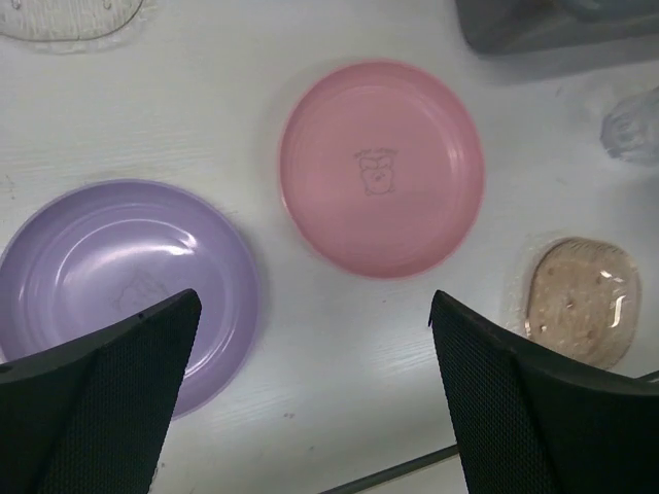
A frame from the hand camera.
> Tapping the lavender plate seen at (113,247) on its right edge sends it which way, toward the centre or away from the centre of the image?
away from the centre
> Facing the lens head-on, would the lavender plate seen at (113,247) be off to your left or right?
right
